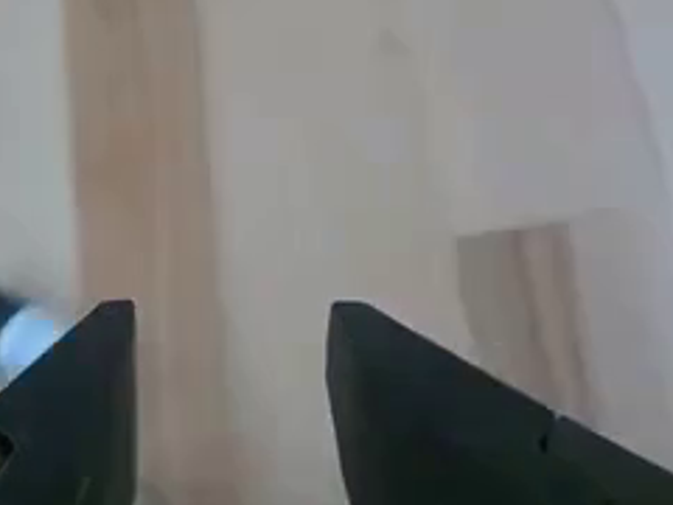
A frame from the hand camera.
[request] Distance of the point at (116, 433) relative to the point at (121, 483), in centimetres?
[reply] 0.9 cm
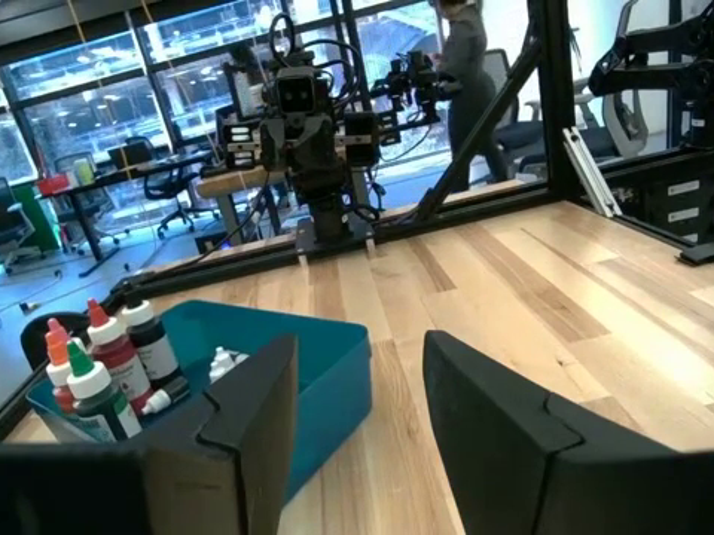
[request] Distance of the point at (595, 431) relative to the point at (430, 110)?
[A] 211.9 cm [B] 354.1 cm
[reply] [A]
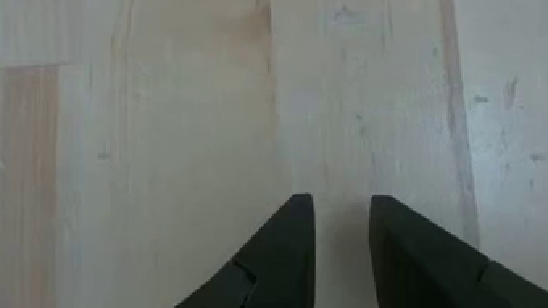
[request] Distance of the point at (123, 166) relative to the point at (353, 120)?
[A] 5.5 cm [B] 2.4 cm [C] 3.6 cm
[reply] [A]
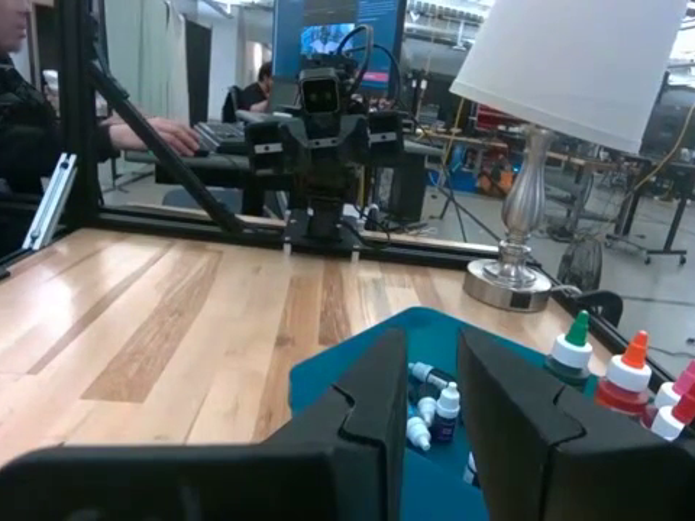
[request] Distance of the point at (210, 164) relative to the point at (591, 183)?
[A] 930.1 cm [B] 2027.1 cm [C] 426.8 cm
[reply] [C]
